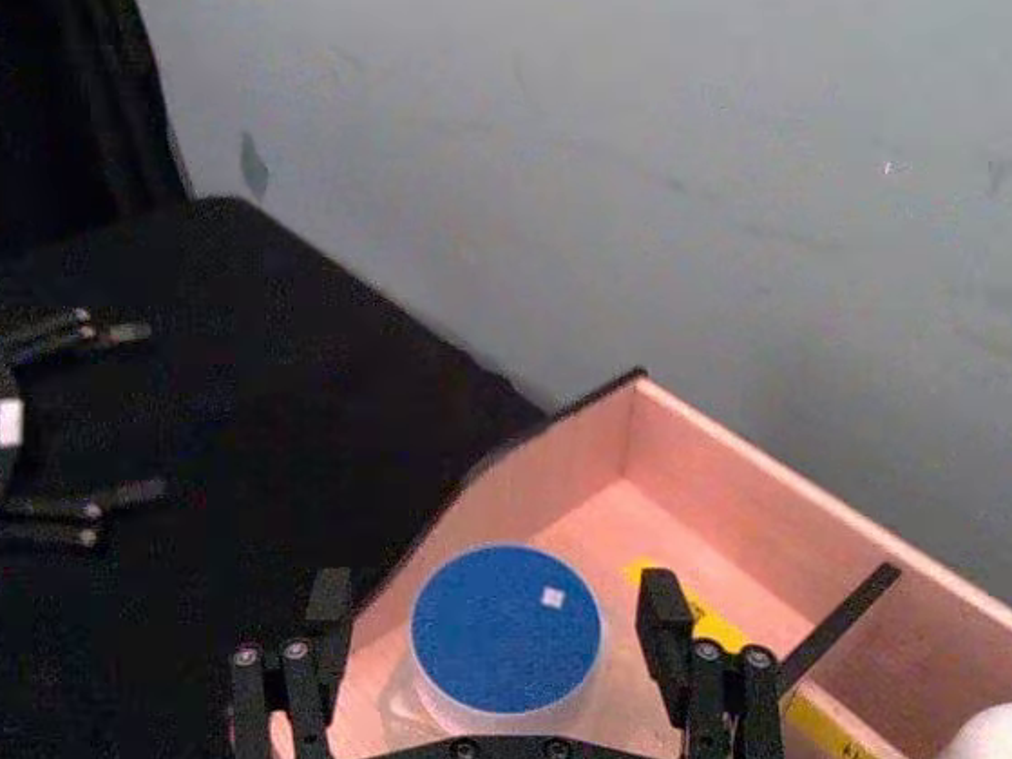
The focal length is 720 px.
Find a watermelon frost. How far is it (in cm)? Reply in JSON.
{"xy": [504, 634], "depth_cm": 19.2}
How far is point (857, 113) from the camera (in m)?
0.25
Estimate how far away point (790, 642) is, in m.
0.25
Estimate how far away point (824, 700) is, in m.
0.19
